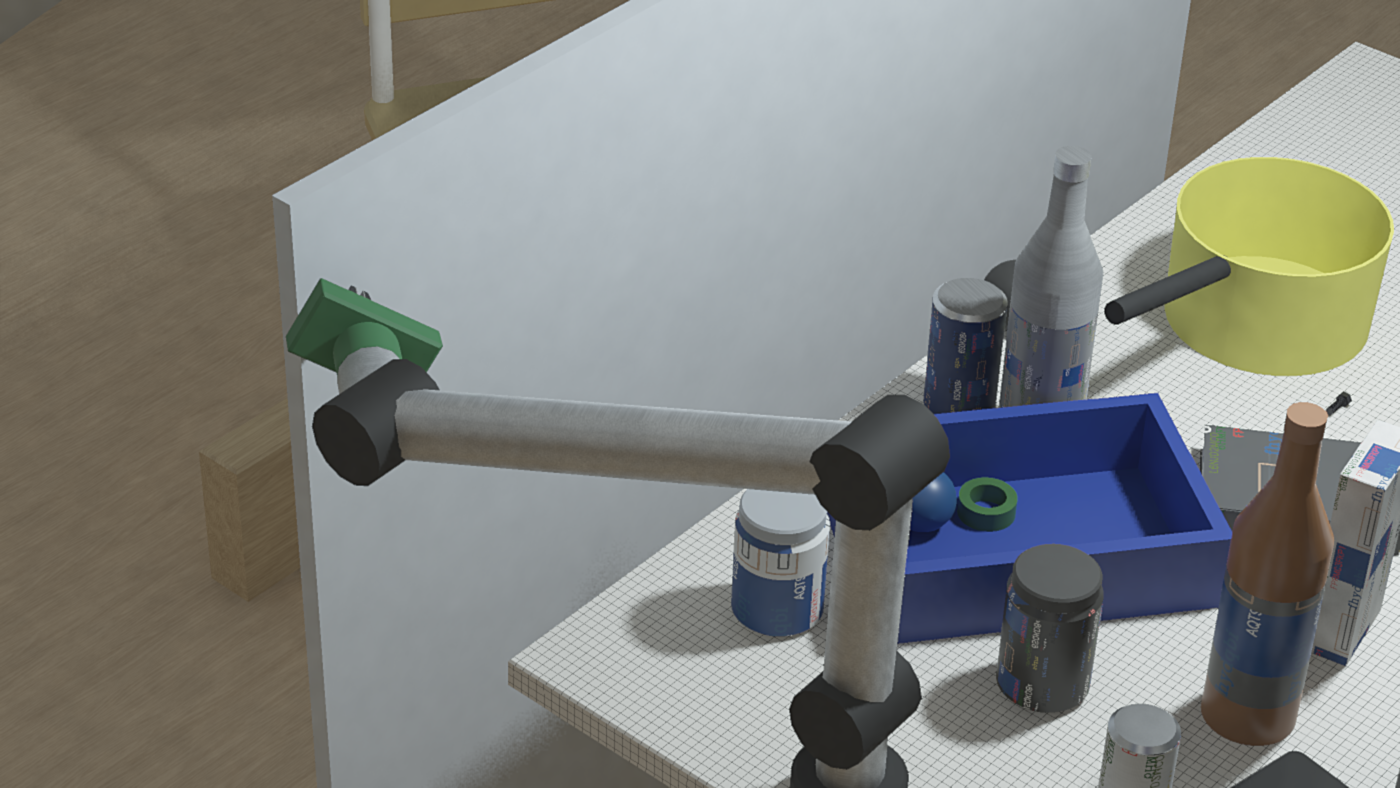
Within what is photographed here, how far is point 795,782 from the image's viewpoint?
215.7 centimetres

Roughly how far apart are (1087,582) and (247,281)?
2229 millimetres

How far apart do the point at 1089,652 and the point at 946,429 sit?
0.29m

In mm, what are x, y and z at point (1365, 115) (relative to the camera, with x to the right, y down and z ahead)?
(702, -294, 3013)

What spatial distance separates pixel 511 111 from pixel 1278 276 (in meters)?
0.72

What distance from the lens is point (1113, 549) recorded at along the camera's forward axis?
2319mm

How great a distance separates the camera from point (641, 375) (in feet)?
8.84

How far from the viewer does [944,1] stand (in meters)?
2.84

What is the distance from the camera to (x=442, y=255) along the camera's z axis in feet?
7.79

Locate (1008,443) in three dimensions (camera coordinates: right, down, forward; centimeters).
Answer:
(26.7, 4.3, 247.4)

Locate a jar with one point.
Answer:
(1050, 628)

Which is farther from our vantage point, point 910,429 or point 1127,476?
point 1127,476

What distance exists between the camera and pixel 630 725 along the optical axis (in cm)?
224.8

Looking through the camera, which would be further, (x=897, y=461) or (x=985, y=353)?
(x=985, y=353)

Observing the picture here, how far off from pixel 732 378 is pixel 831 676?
77.6 centimetres

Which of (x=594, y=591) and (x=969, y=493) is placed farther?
(x=594, y=591)

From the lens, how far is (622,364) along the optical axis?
104.71 inches

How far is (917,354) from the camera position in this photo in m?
3.11
